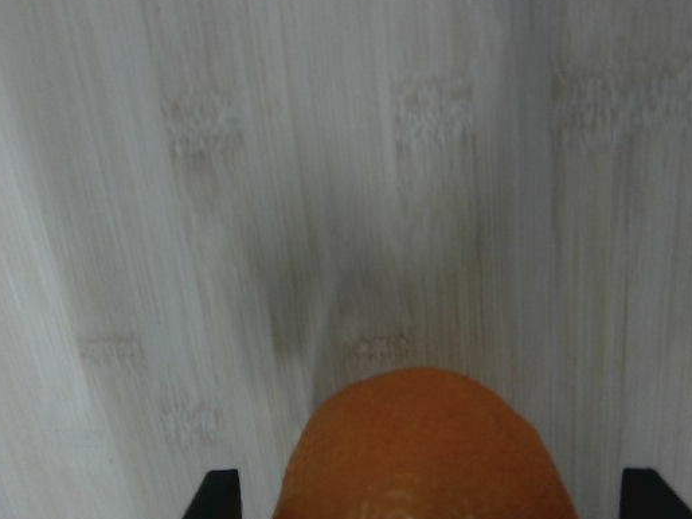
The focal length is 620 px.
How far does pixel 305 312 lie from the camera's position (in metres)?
0.169

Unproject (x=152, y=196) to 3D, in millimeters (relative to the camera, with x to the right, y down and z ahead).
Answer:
(-49, -16, 161)

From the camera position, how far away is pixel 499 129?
0.148 meters

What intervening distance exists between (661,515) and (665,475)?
0.247 ft

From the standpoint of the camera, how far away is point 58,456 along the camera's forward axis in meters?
0.193

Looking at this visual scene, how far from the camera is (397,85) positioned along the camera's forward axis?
0.146m

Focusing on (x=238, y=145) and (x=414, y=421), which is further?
(x=238, y=145)

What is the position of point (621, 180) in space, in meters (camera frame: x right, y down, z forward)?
(0.068, -0.019, 0.150)

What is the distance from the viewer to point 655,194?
15.0 cm

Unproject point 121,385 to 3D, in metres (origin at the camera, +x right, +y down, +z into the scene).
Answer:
(-0.064, 0.036, 0.182)

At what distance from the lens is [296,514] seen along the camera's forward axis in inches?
5.03

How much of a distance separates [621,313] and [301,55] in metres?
0.105

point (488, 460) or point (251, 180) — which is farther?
point (251, 180)

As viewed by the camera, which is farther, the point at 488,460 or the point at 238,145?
the point at 238,145

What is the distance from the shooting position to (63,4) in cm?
14.7

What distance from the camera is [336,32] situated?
0.144 metres

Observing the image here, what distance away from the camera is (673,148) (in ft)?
0.480

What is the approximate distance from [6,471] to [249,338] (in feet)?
0.304

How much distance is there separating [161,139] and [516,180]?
0.288 ft

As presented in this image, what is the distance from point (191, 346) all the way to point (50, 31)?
0.086 meters

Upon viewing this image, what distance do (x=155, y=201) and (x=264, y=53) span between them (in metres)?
0.047
